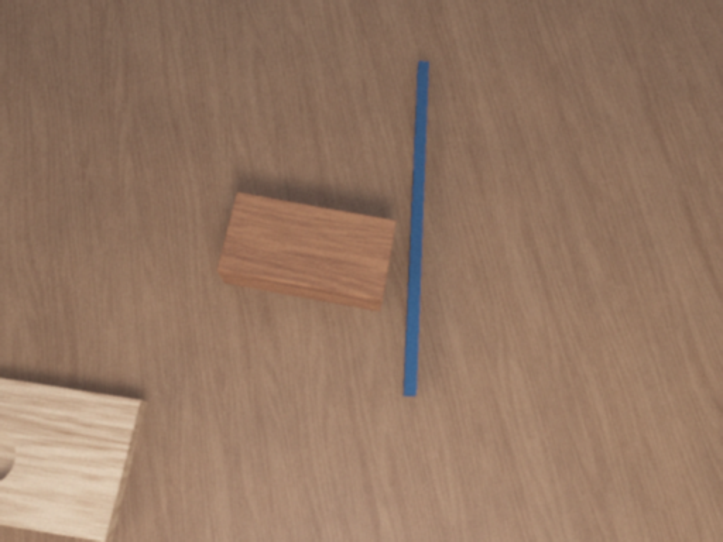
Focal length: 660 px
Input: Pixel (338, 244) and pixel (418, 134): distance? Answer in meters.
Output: 0.113 metres.
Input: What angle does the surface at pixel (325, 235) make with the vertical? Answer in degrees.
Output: 90 degrees.
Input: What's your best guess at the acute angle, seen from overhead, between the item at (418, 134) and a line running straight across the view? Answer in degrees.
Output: 86 degrees.
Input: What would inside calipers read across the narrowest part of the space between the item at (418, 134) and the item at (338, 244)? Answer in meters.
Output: 0.012 metres.
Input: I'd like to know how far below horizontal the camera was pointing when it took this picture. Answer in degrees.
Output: 72 degrees.
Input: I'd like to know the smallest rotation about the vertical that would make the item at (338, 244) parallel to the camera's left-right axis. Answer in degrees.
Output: 10 degrees.
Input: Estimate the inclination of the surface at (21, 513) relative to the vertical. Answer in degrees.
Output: 90 degrees.
